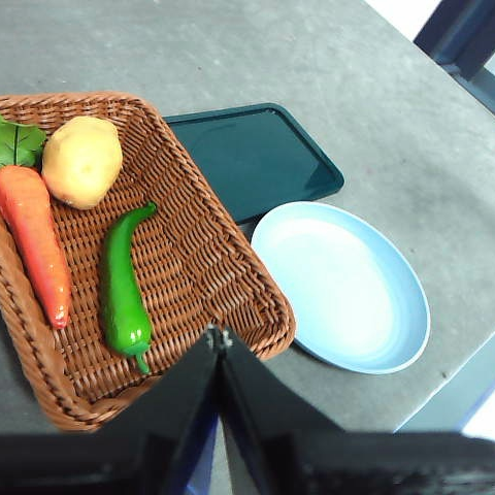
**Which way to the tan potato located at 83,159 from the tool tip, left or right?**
Left for the tan potato located at 83,159.

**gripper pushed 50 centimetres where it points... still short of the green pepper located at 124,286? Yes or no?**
No.

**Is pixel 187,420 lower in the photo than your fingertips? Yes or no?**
Yes.

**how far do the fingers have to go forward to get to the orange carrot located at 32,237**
The orange carrot located at 32,237 is 21.3 centimetres ahead.

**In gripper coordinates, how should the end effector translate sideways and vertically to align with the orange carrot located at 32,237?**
Aligning the claw with the orange carrot located at 32,237 in the gripper's own frame takes 13.8 centimetres to the left and 4.3 centimetres down.

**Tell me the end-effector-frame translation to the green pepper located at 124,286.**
In the end effector's own frame, reaching the green pepper located at 124,286 takes a move of 7.1 centimetres to the left, 7.9 centimetres down and 20.5 centimetres forward.

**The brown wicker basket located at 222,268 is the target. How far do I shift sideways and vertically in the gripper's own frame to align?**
Go 0.3 centimetres to the right and 8.5 centimetres down.

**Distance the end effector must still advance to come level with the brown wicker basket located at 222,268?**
25.5 centimetres along the approach axis.

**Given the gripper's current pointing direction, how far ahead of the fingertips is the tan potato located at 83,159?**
About 26.4 centimetres along the axis.

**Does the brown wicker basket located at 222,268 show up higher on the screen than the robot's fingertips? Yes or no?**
Yes.

